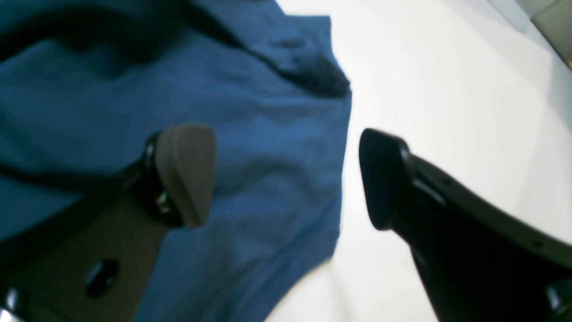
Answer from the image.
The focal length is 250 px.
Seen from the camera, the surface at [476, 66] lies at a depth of 30.5 cm.
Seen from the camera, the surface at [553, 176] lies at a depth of 30.7 cm.
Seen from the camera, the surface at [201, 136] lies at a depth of 8.7 cm.
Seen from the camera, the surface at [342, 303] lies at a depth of 20.8 cm.
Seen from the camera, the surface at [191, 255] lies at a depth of 17.3 cm.
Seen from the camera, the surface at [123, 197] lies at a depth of 6.3 cm.
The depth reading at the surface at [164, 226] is 8.0 cm.
